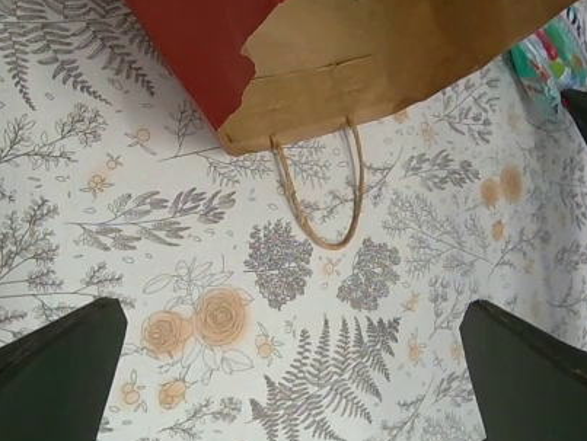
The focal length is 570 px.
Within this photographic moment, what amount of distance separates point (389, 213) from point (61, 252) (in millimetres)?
264

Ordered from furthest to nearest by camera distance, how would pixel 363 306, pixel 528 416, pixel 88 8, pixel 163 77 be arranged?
pixel 363 306
pixel 163 77
pixel 88 8
pixel 528 416

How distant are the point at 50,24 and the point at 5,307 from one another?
15.9 cm

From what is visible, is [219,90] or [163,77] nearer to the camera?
[219,90]

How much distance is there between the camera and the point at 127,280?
341 mm

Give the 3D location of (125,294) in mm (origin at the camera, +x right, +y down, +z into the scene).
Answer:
(-100, 45, 340)

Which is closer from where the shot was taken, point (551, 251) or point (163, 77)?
point (163, 77)

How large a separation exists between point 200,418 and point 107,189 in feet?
0.515

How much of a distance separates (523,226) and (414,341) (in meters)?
0.203

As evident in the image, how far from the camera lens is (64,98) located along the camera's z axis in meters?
0.325

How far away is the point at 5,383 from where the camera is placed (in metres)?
0.090

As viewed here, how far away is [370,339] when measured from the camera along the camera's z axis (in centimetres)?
45.7

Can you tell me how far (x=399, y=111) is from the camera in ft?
1.495

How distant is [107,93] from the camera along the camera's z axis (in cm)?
34.0

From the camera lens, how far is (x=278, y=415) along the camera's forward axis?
15.76 inches

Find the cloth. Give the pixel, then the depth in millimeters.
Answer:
(290, 316), 411 millimeters

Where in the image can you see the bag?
(418, 18)

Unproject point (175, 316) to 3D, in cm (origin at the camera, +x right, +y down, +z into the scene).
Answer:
(-7.4, 6.1, 35.8)

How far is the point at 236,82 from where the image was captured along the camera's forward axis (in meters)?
0.257
